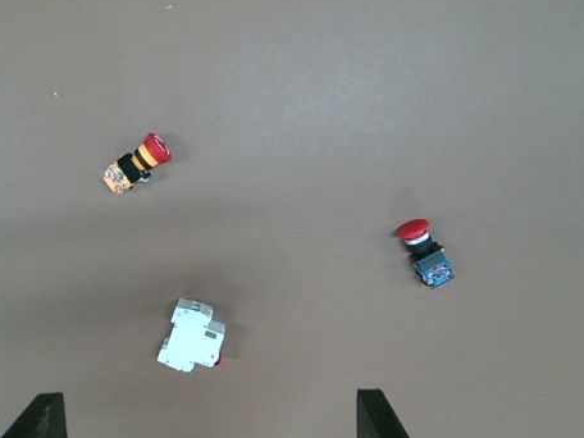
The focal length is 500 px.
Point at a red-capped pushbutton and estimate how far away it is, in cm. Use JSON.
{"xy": [415, 229], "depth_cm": 57.0}
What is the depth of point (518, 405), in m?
0.63
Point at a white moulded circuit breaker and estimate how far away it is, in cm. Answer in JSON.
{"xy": [194, 342], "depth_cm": 58.7}
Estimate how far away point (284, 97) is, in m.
0.58
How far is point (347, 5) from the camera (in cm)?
56.0
